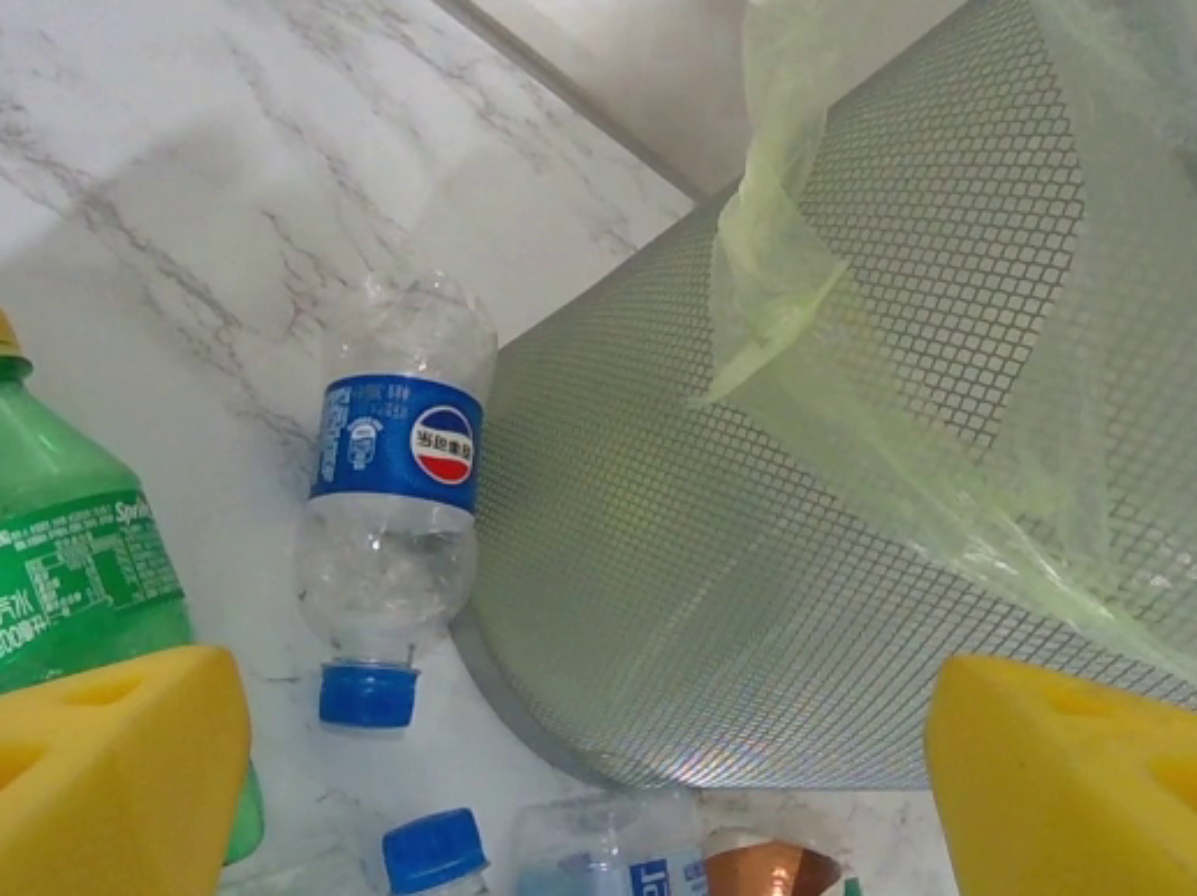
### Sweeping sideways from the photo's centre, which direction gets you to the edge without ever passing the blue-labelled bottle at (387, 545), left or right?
right

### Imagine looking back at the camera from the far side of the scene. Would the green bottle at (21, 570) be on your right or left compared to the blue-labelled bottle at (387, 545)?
right

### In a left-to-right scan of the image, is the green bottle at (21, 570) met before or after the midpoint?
before

